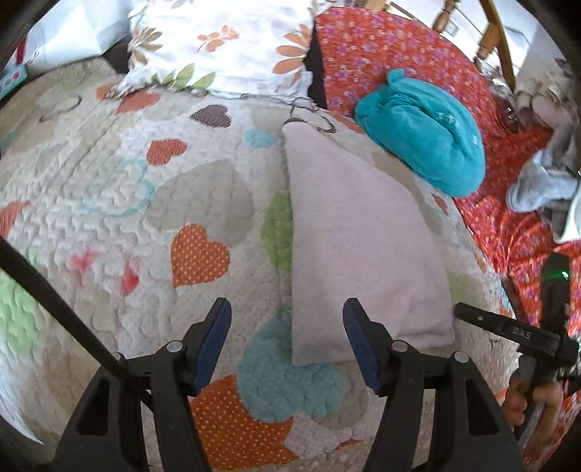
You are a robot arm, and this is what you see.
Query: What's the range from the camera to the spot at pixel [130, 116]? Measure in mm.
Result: The z-distance from the camera to the spot at pixel [130, 116] is 257 mm.
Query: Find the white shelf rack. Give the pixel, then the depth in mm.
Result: The camera can't see the white shelf rack from here.
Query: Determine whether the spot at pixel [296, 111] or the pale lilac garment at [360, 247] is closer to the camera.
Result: Looking at the spot at pixel [296, 111] and the pale lilac garment at [360, 247], the camera sits closer to the pale lilac garment at [360, 247].
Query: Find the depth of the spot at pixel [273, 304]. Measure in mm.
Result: As far as I can tell, the spot at pixel [273, 304] is 179 mm from the camera.
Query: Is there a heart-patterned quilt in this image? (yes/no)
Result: Yes.
